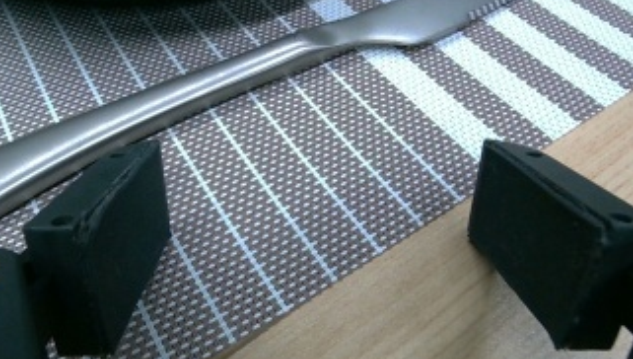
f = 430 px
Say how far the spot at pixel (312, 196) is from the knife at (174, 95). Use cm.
4.9cm.
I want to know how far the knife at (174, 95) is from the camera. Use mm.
118mm.
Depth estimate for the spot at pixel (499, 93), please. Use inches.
5.1in.
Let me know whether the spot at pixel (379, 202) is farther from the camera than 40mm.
Yes.
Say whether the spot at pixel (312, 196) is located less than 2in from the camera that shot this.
No.
